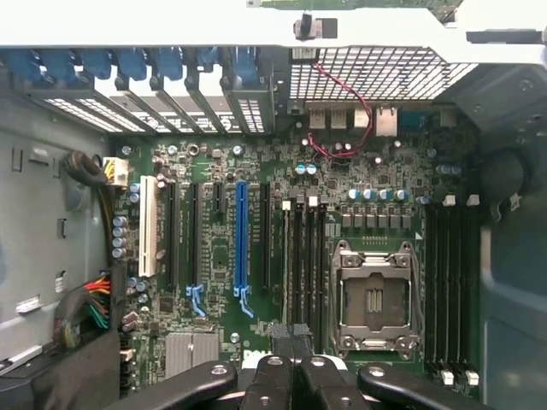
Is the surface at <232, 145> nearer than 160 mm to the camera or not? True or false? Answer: False
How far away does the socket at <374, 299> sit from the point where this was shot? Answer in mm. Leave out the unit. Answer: 291
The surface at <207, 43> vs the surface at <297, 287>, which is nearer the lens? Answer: surface at <207, 43>
